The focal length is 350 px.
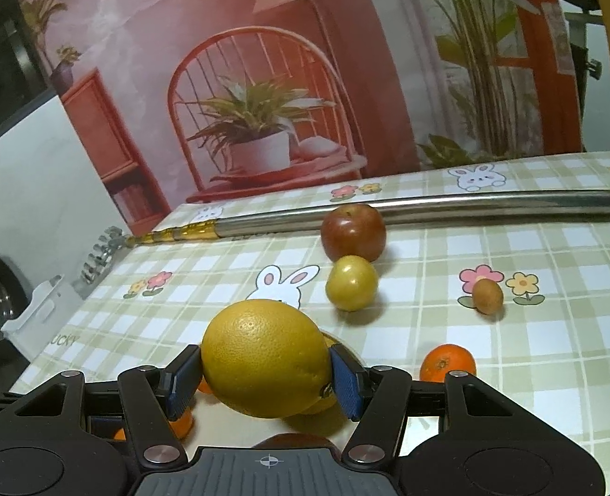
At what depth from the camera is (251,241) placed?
482 millimetres

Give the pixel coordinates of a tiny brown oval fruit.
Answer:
[487,295]

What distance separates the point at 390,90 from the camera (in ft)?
2.06

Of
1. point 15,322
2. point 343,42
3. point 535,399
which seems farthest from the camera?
point 15,322

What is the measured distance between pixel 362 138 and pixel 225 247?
15.44 inches

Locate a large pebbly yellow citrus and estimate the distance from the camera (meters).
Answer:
[266, 357], 0.120 meters

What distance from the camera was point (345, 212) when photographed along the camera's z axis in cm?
34.3

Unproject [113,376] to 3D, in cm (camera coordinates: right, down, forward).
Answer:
(-20.7, 13.9, 32.1)

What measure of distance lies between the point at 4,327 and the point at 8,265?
0.41 m

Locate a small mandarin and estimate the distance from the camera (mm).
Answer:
(448, 362), 196 mm

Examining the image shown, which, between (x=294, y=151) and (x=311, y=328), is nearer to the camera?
(x=311, y=328)

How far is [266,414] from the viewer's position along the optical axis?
125mm

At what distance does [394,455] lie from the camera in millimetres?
58

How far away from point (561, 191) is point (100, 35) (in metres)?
0.97

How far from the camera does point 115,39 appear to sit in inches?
25.36

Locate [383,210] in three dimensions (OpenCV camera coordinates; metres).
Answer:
(0.090, -0.043, 0.394)

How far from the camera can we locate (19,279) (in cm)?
123.1

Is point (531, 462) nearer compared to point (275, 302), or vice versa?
point (531, 462)

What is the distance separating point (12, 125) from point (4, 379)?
1.05 meters

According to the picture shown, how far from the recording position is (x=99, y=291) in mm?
511
